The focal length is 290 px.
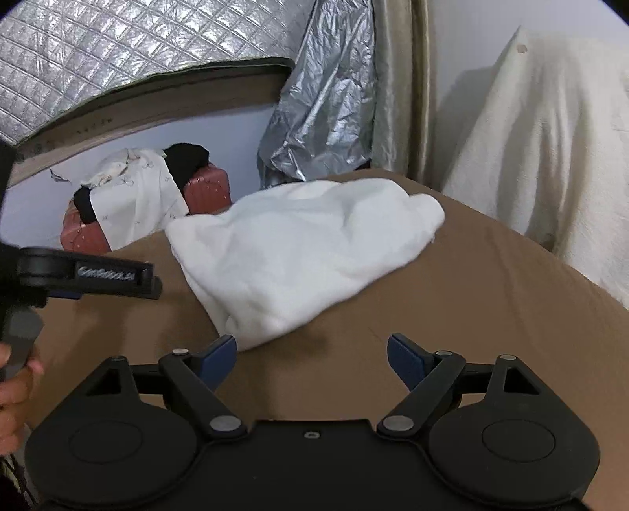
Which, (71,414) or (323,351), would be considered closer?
(71,414)

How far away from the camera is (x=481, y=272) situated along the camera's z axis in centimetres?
40.0

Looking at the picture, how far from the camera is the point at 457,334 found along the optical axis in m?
0.317

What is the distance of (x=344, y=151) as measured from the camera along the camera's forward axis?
97.0 centimetres

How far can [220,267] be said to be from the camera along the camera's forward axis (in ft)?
1.174

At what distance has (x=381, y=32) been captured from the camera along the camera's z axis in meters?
0.701

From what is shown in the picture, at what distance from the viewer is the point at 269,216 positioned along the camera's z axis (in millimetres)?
403

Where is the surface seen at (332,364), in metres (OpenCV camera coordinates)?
(0.026, 0.092, 0.301)

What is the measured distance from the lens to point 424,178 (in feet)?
3.414

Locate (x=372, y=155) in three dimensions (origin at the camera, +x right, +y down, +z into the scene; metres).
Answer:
(0.238, -0.446, 1.019)

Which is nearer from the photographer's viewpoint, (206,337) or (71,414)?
(71,414)

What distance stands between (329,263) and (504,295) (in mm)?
259

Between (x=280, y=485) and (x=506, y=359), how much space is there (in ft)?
0.268

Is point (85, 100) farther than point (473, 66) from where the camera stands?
No

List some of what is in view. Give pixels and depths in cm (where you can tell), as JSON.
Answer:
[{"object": "brown table cover", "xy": [491, 307], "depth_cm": 34.3}, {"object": "cream cloth", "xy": [550, 138]}]

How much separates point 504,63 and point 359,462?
3.008 feet

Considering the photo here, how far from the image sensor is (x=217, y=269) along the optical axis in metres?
0.358

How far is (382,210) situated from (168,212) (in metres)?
0.418
